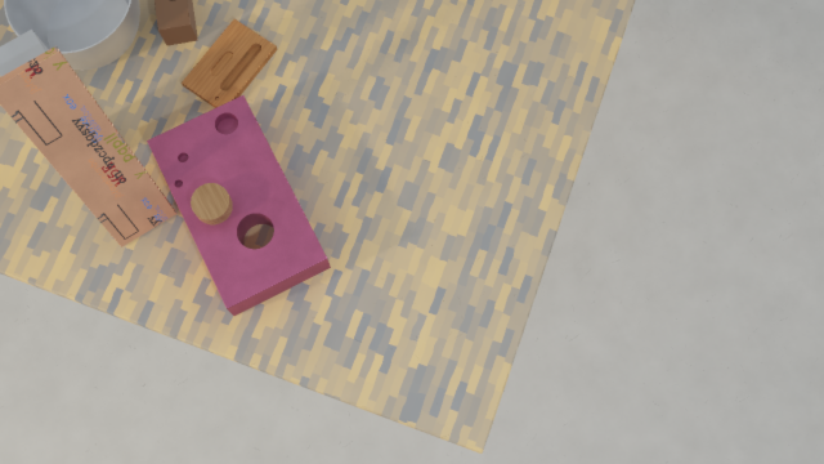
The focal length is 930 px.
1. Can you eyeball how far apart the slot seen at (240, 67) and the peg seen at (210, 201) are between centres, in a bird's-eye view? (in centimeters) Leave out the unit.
17.9
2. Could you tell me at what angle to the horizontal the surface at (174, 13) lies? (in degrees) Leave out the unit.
0
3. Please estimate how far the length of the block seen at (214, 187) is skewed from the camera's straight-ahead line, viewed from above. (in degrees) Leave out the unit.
27
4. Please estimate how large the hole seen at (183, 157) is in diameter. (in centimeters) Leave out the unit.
1.1
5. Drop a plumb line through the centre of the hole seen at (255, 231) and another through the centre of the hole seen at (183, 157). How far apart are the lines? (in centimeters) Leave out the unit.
11.6
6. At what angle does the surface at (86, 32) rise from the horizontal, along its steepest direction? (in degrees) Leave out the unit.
0
